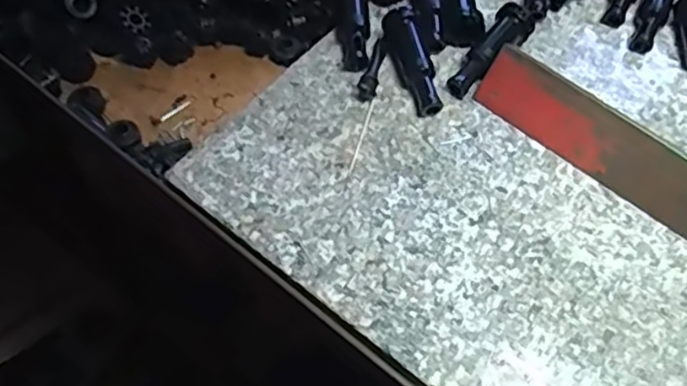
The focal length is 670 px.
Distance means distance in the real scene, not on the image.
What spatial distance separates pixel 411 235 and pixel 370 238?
22 mm

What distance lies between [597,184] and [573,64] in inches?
3.42

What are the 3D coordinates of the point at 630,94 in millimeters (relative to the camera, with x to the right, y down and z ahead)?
(174, -60, 401)

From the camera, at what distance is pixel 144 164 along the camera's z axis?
1.294ft

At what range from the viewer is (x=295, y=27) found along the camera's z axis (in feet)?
1.46

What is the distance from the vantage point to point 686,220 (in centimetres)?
35.1

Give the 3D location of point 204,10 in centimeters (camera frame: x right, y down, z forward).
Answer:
(-8.8, -11.6, 44.3)

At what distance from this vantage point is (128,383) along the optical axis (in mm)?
1042

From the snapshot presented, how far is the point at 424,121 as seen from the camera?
389mm

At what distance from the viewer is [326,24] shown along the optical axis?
43.0 centimetres

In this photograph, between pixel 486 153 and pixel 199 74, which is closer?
pixel 486 153

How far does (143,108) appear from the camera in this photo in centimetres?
42.3

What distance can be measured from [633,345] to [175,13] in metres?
0.34

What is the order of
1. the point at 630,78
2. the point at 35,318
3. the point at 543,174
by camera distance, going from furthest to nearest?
the point at 35,318, the point at 630,78, the point at 543,174

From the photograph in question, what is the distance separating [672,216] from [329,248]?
186 millimetres

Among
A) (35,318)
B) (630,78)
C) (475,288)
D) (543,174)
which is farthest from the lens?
(35,318)

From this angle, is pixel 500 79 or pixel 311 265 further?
pixel 500 79

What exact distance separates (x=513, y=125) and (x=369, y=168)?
0.09m

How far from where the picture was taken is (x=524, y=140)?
0.38 meters

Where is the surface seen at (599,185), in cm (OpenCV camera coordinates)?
(14.3, -0.4, 36.8)

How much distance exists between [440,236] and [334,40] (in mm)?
147

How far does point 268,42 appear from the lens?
0.45 m
